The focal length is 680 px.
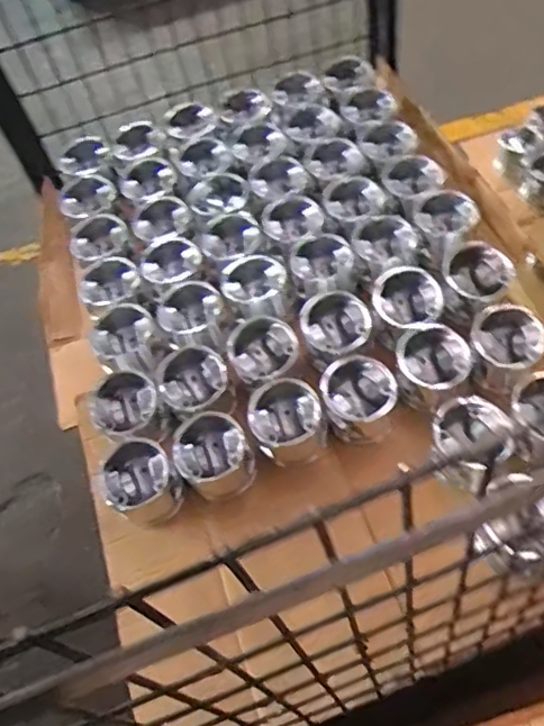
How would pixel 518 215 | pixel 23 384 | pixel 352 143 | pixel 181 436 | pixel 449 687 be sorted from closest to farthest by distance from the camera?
pixel 181 436 → pixel 449 687 → pixel 352 143 → pixel 518 215 → pixel 23 384

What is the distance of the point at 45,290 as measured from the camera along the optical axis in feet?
3.731

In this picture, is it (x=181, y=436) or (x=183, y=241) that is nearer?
(x=181, y=436)

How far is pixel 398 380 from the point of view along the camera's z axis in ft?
2.782

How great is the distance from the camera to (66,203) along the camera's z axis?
3.707ft

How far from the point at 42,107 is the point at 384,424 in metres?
0.792

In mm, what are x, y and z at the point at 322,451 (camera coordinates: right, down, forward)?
(66, 116, 883)

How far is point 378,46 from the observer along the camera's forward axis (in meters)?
1.232

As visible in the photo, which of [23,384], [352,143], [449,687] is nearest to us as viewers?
[449,687]

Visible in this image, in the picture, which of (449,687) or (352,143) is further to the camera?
(352,143)

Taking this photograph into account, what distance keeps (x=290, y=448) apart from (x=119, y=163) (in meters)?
0.598

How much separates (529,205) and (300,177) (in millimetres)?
680

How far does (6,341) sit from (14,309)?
0.328 ft

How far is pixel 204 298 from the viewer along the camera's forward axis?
0.960 meters

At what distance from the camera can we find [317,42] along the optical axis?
121.9cm

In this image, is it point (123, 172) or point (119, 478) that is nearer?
point (119, 478)

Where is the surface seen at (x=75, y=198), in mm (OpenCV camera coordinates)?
(-330, -277, 1167)

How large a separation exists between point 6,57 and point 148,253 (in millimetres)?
390

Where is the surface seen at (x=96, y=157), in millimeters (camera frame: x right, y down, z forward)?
(-304, -354, 1197)

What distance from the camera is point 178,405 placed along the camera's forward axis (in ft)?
2.904

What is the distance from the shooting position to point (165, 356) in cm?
92.7

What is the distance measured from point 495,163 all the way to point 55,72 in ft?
3.285

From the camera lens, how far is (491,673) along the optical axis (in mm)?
970
